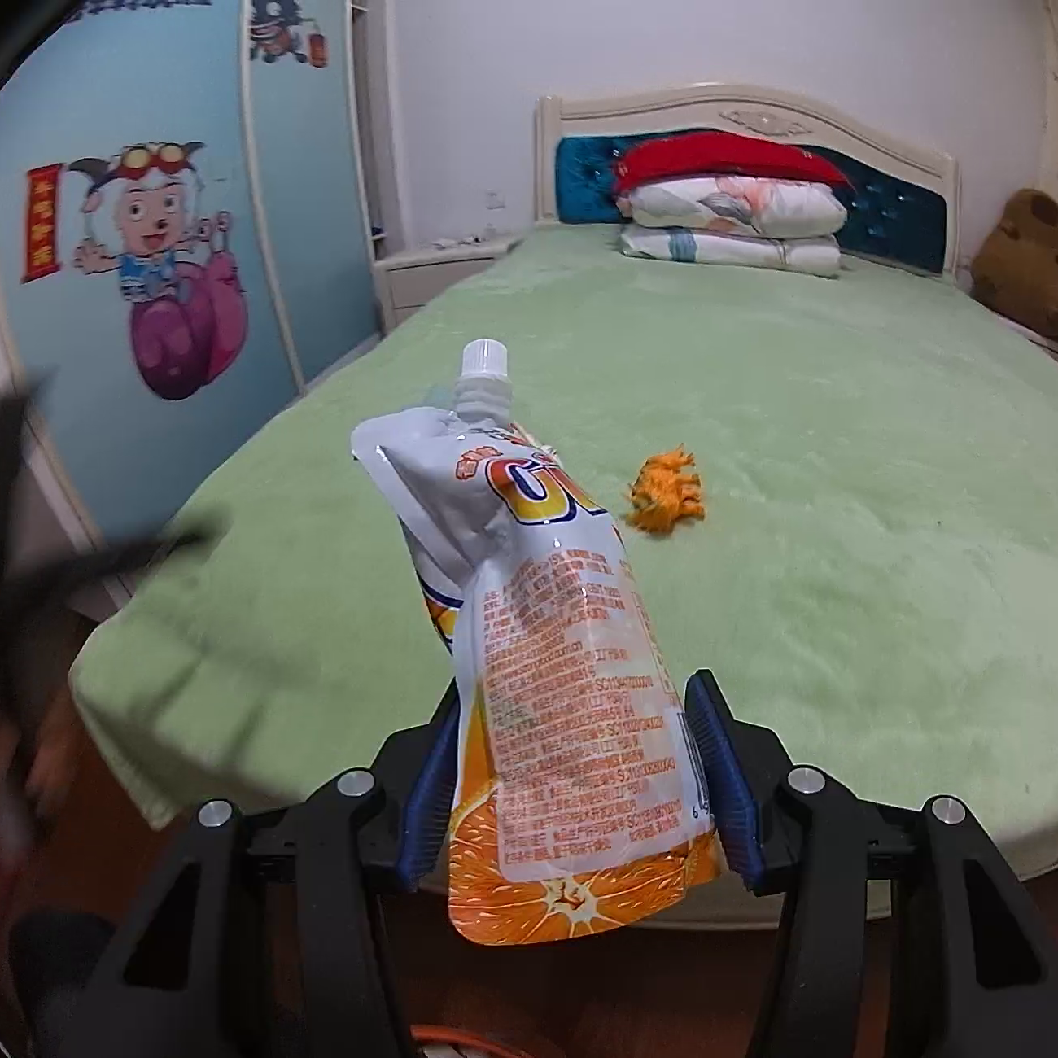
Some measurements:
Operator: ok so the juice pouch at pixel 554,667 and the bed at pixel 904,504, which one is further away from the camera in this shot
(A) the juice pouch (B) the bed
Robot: B
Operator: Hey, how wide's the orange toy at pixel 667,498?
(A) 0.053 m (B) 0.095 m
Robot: A
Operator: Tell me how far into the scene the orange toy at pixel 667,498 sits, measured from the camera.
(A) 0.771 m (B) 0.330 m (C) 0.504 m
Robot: B
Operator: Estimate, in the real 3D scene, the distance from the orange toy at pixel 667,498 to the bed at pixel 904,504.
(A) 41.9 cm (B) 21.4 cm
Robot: B
